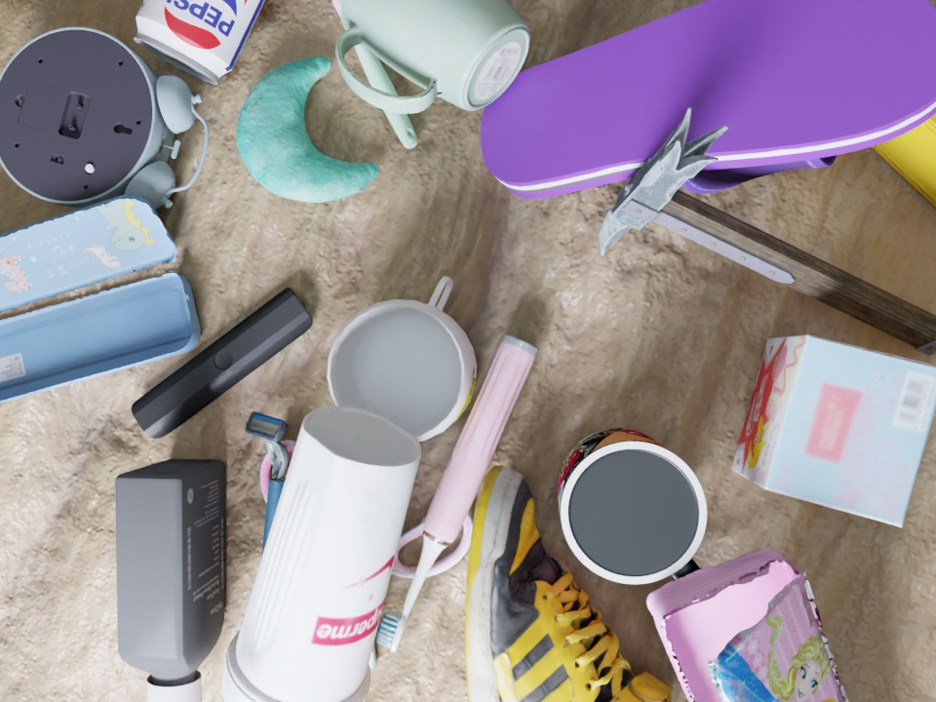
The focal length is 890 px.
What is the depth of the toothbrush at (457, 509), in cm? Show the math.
Opposite edges: (534, 346), (381, 646)
True span across the line of sight ≈ 22.4 cm
Span in the image = √((534 − 381)² + (646 − 346)²) = 337 px
Distance = focal length × true span ÷ span in the image = 890 × 22.4 ÷ 337 = 59.2 cm
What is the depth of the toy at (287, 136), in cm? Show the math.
Opposite edges: (270, 70), (329, 201)
True span across the line of sight ≈ 10.0 cm
Span in the image = √((329 − 270)² + (201 − 70)²) = 144 px
Distance = focal length × true span ÷ span in the image = 890 × 10.0 ÷ 144 = 61.8 cm
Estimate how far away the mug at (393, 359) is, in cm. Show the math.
Opposite edges: (441, 277), (440, 434)
True span across the line of sight ≈ 10.3 cm
Span in the image = √((441 − 440)² + (434 − 277)²) = 157 px
Distance = focal length × true span ÷ span in the image = 890 × 10.3 ÷ 157 = 58.4 cm
